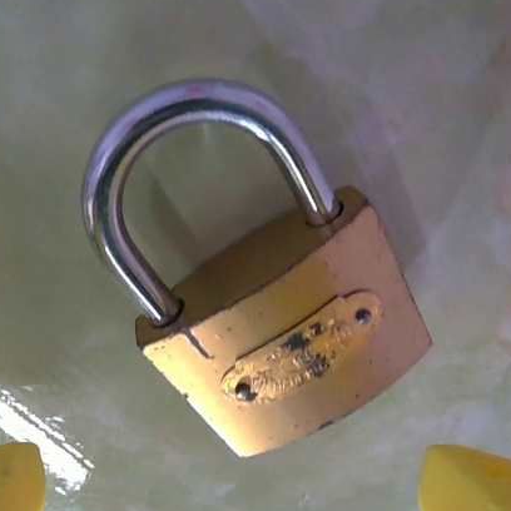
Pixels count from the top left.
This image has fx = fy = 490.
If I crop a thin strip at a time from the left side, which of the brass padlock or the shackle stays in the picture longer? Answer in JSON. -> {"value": "the brass padlock"}
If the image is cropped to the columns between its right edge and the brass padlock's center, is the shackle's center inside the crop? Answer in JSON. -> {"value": "no"}
